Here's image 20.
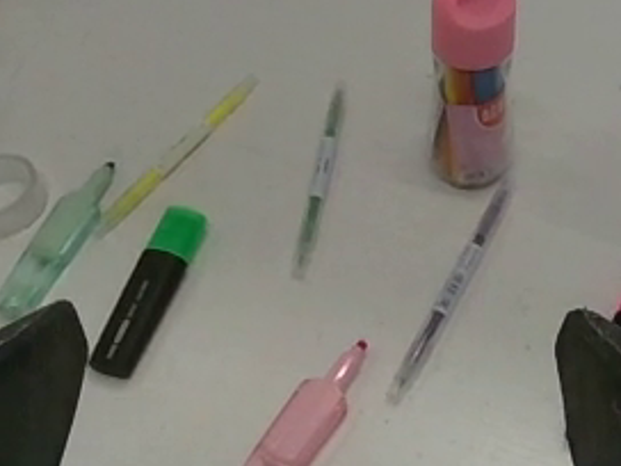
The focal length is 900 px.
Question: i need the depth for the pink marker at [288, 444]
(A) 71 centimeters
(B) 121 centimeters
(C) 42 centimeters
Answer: C

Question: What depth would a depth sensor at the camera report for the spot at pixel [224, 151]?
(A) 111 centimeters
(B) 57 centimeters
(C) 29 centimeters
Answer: B

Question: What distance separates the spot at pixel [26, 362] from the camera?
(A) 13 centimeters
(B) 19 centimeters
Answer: A

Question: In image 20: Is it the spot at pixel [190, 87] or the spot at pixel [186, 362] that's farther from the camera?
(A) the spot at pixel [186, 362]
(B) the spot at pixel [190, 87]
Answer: B

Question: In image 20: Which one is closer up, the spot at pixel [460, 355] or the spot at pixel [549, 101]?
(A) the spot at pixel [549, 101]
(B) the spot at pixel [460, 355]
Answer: B

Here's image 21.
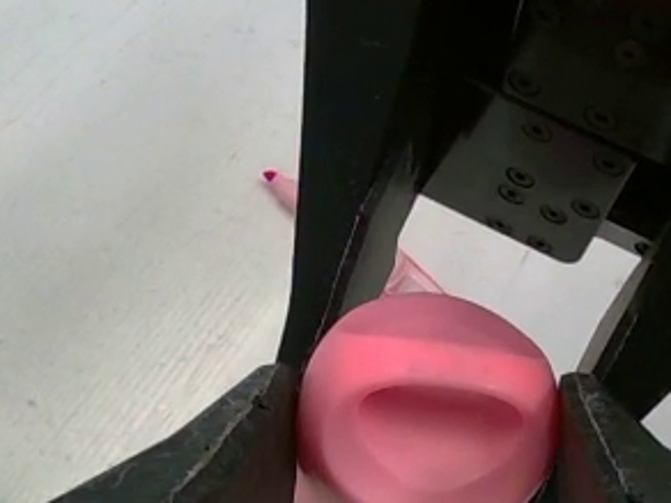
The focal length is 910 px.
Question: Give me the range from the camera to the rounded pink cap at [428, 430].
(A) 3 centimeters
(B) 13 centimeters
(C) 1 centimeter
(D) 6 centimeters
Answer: B

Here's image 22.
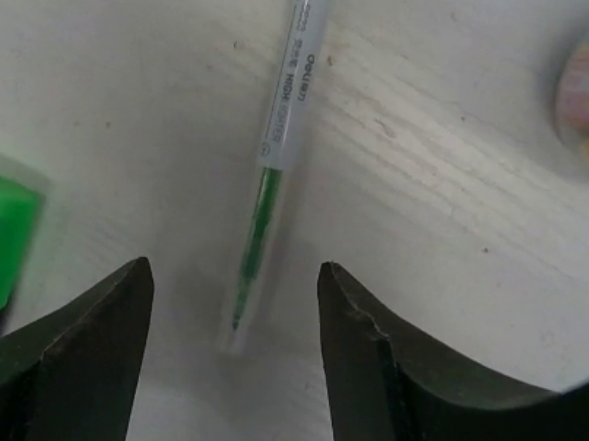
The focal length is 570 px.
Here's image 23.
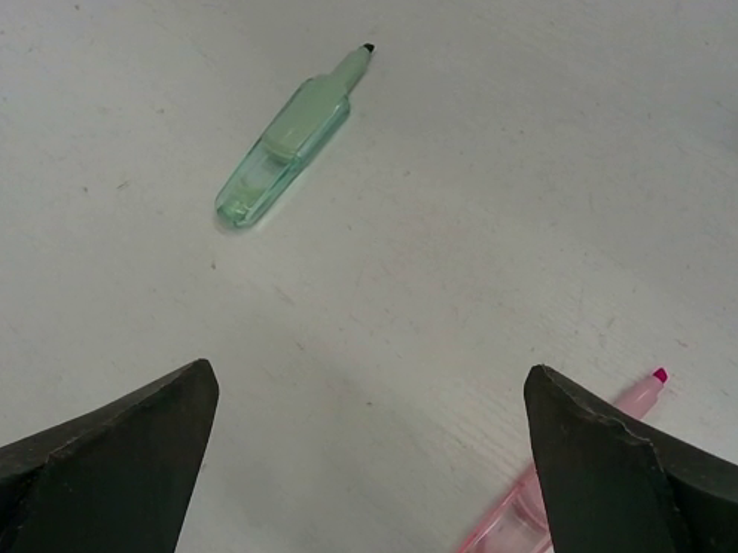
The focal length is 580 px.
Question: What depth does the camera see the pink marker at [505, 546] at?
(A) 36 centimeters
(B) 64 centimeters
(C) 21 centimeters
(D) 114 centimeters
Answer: C

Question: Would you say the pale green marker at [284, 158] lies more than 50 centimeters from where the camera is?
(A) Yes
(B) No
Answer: B

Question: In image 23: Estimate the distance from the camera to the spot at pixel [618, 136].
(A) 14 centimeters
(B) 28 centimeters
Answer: B

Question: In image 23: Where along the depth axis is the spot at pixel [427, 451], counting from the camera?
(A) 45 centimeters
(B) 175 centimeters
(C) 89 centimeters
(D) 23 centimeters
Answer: D

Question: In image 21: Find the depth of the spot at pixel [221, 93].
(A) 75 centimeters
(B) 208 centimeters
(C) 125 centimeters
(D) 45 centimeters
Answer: D

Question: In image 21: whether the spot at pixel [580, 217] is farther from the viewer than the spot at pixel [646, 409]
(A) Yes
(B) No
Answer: A

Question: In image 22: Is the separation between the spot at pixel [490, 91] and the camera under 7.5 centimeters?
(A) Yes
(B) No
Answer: B

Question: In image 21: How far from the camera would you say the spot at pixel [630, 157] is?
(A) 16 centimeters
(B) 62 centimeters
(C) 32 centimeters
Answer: A

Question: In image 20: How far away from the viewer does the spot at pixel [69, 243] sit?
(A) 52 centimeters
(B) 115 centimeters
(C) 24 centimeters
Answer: A

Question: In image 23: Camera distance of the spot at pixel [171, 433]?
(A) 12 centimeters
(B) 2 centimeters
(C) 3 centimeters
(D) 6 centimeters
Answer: A

